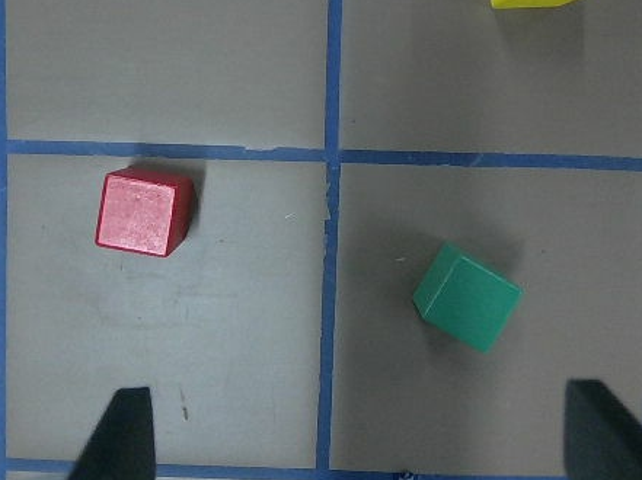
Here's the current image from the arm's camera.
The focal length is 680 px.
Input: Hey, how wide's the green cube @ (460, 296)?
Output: 60 mm
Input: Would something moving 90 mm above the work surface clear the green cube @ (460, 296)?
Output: yes
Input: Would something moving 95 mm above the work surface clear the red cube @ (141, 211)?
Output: yes
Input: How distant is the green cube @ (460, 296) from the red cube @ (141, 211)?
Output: 214 mm
